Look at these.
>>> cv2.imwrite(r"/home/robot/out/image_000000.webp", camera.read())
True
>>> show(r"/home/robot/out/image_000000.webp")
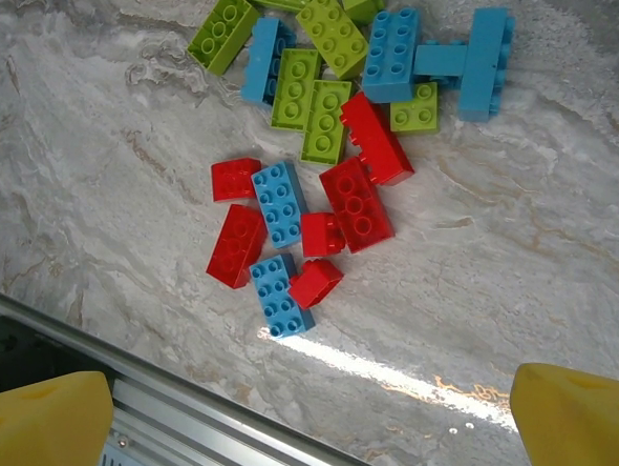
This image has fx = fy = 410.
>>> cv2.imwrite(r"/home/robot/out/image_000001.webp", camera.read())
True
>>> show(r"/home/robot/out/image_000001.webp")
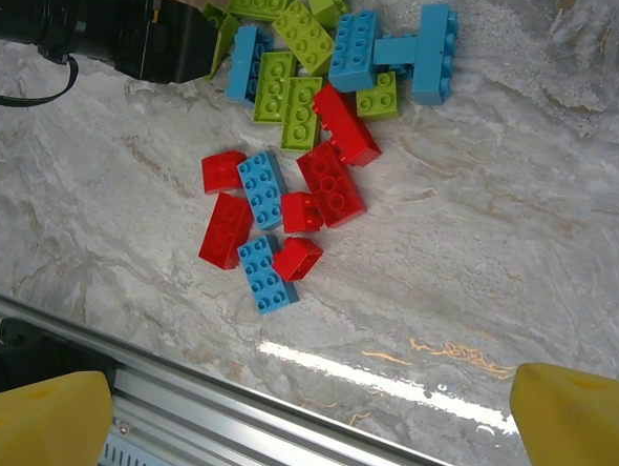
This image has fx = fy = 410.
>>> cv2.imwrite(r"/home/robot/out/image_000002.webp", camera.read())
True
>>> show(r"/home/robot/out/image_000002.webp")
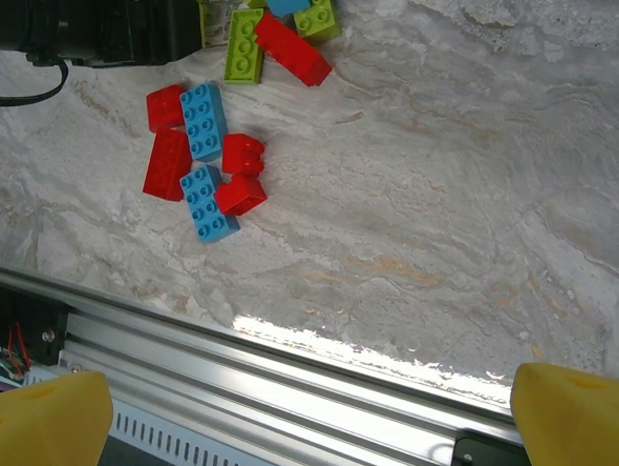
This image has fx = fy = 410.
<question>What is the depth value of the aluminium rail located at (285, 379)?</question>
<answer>Roughly 35.3 cm.</answer>
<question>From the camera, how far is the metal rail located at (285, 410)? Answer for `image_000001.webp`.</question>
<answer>Roughly 36.5 cm.</answer>
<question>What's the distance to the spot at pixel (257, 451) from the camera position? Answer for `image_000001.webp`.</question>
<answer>Roughly 37.6 cm.</answer>
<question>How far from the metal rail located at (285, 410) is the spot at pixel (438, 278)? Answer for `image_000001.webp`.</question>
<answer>Roughly 18.0 cm.</answer>
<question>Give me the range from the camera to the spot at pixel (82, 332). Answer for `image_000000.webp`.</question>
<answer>Roughly 44.2 cm.</answer>
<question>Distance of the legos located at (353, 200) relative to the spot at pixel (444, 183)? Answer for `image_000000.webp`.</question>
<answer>Roughly 6.6 cm.</answer>
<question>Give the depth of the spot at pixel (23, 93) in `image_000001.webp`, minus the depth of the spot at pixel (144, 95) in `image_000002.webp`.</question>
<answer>11.3 cm.</answer>
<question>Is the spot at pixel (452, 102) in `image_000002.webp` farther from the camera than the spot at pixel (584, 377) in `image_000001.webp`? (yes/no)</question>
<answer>Yes.</answer>
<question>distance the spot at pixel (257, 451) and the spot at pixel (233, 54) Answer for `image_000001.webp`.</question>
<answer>Roughly 36.0 cm.</answer>
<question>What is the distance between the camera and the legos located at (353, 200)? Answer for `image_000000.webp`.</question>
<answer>Roughly 29.9 cm.</answer>
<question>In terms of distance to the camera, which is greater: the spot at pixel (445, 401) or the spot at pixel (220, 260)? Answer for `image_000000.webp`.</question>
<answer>The spot at pixel (220, 260).</answer>
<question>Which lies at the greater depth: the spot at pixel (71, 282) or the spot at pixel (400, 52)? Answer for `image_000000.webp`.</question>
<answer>The spot at pixel (71, 282).</answer>
